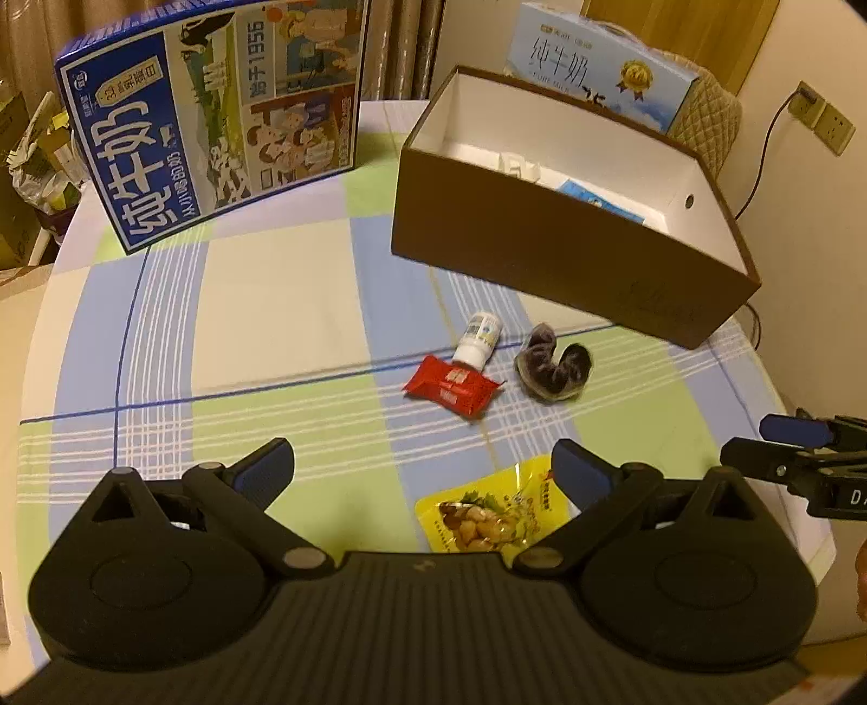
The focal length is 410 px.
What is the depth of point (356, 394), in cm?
29.6
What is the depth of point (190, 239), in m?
0.347
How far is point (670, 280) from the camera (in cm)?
30.2
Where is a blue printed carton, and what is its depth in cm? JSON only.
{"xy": [203, 108], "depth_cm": 26.1}
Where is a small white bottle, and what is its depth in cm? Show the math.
Position in the image: (477, 344)
Endpoints: (463, 334), (494, 348)
Size in pixels = sqrt((494 - 463)**2 + (348 - 334)**2) = 34 px
Actual size ~ 2.6 cm
Depth = focal length * actual size / size in pixels = 410 * 2.6 / 34 = 31.4 cm
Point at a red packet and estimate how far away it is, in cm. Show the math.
Position in the image: (461, 390)
Endpoints: (416, 371), (489, 401)
Size in pixels = sqrt((489 - 416)**2 + (401 - 371)**2) = 79 px
Actual size ~ 5.8 cm
Depth = focal length * actual size / size in pixels = 410 * 5.8 / 79 = 30.1 cm
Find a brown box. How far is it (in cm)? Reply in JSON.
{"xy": [670, 277], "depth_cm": 30.1}
